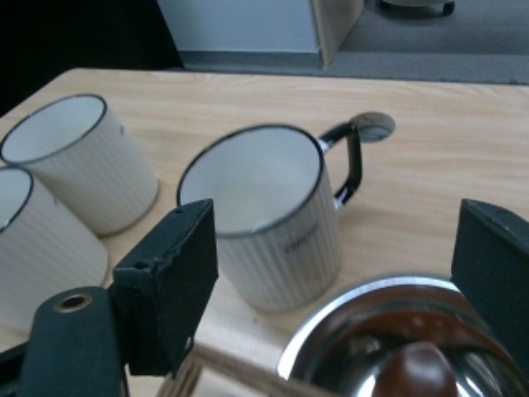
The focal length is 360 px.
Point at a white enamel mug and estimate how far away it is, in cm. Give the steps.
Pixel: (52, 138)
Opposite edges: (36, 113), (140, 217)
Apparent size = sqrt((140 - 36)^2 + (217 - 113)^2) = 147 px
True size ≈ 12.4 cm
Distance from the camera = focal length * true size / apparent size = 360 * 12.4 / 147 = 30.4 cm
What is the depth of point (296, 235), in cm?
20.1
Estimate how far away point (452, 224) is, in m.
0.268
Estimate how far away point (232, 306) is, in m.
0.257
